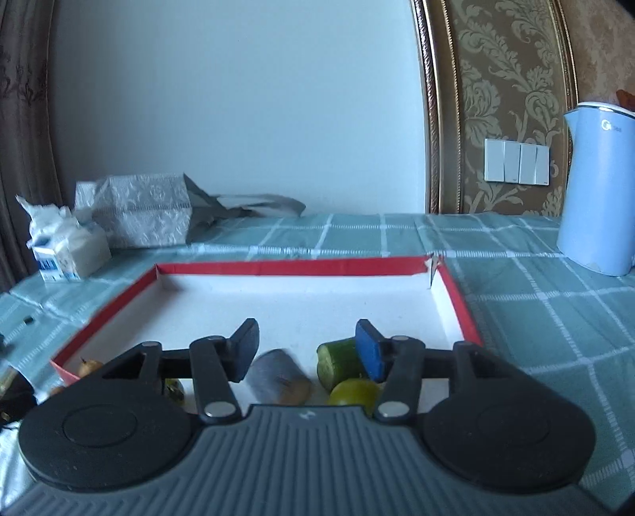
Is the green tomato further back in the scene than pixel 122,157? Nope.
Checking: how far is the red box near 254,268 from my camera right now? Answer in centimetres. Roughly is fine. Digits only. 30
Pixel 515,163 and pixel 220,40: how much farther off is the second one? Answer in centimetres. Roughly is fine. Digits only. 9
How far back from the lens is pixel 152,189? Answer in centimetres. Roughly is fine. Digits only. 44
